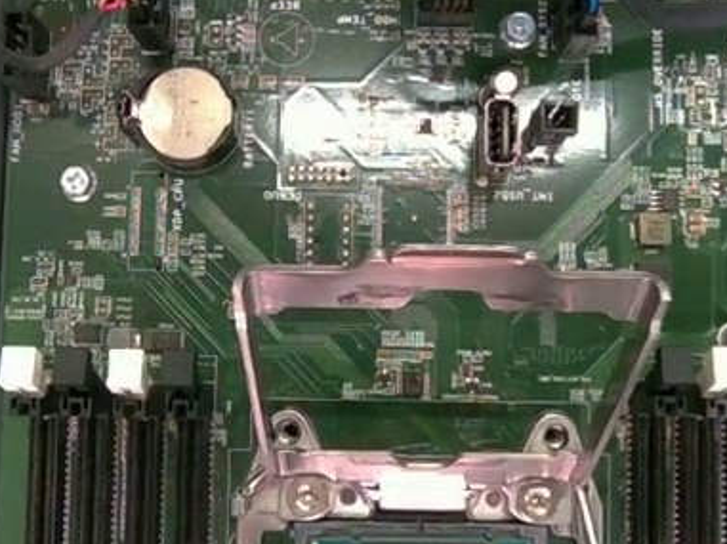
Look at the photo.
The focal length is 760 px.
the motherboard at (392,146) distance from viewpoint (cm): 17
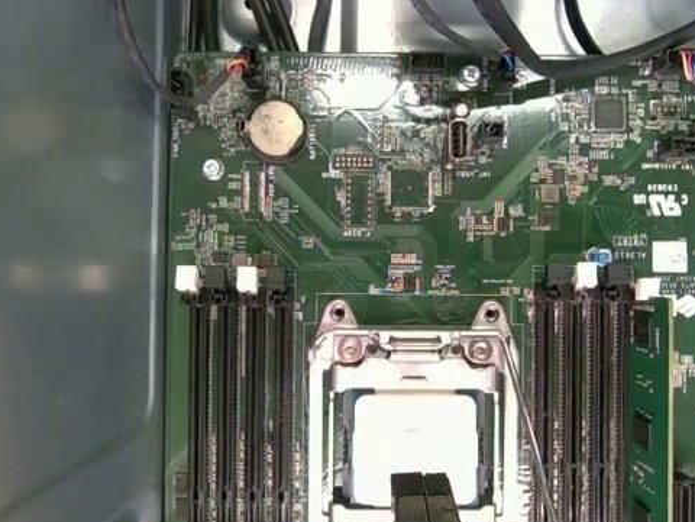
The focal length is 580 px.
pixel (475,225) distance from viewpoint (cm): 21
